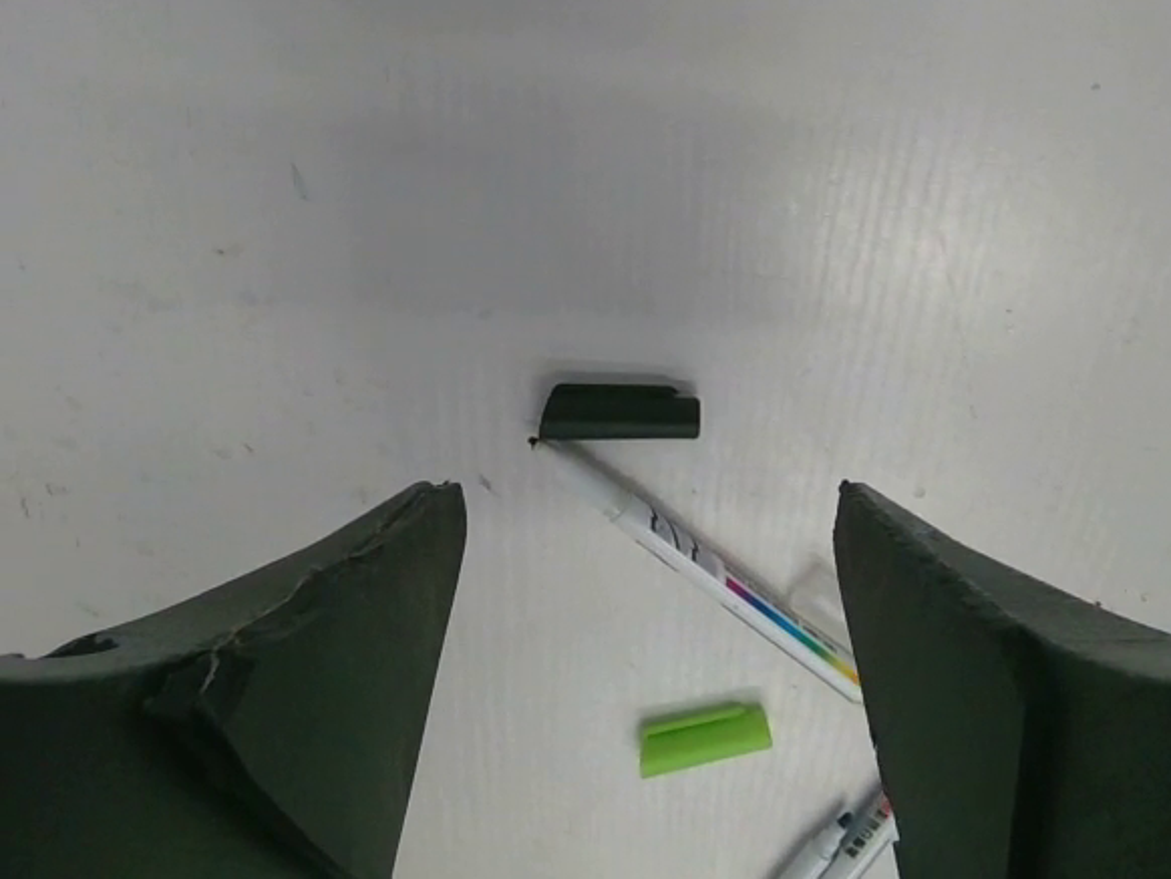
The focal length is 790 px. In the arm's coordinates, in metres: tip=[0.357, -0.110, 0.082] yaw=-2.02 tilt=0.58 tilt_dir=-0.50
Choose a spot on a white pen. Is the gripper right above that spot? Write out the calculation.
White pen: at (705, 570)
Spot straight below the gripper: (640, 410)
Offset right in the image ≈ 0.018 m
Offset up in the image ≈ -0.047 m
Image right, in the arm's axes = (cos(yaw), sin(yaw)) = (cos(-2.02), sin(-2.02)) = (-0.434, -0.901)
Image up, in the arm's axes = (-sin(yaw), cos(yaw)) = (0.901, -0.434)
Move = offset right * image right + offset up * image up = 0.018 * (-0.434, -0.901) + (-0.047) * (0.901, -0.434) = (-0.050, 0.004) m
Target = tip + move = (0.357, -0.110) + (-0.050, 0.004) = (0.307, -0.106) m
Distance to move = sqrt((-0.050)^2 + 0.004^2) = 0.050 m
Lined up (within 0.02 m)? 0.050 >= 0.02, so no
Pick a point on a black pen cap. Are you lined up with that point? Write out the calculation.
Black pen cap: at (620, 411)
Spot straight below the gripper: (640, 410)
Offset right in the image ≈ -0.005 m
Offset up in the image ≈ 0.000 m
Image right, in the arm's axes = (cos(yaw), sin(yaw)) = (cos(-2.02), sin(-2.02)) = (-0.434, -0.901)
Image up, in the arm's axes = (-sin(yaw), cos(yaw)) = (0.901, -0.434)
Move = offset right * image right + offset up * image up = -0.005 * (-0.434, -0.901) + 0.000 * (0.901, -0.434) = (0.002, 0.005) m
Target = tip + move = (0.357, -0.110) + (0.002, 0.005) = (0.359, -0.105) m
Distance to move = sqrt(0.002^2 + 0.005^2) = 0.005 m
Lined up (within 0.02 m)? 0.005 < 0.02, so yes
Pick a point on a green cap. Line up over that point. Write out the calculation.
Green cap: at (707, 739)
Spot straight below the gripper: (640, 410)
Offset right in the image ≈ 0.020 m
Offset up in the image ≈ -0.107 m
Image right, in the arm's axes = (cos(yaw), sin(yaw)) = (cos(-2.02), sin(-2.02)) = (-0.434, -0.901)
Image up, in the arm's axes = (-sin(yaw), cos(yaw)) = (0.901, -0.434)
Move = offset right * image right + offset up * image up = 0.020 * (-0.434, -0.901) + (-0.107) * (0.901, -0.434) = (-0.105, 0.028) m
Target = tip + move = (0.357, -0.110) + (-0.105, 0.028) = (0.252, -0.082) m
Distance to move = sqrt((-0.105)^2 + 0.028^2) = 0.109 m
Already lined up (within 0.02 m)? 0.109 >= 0.02, so no
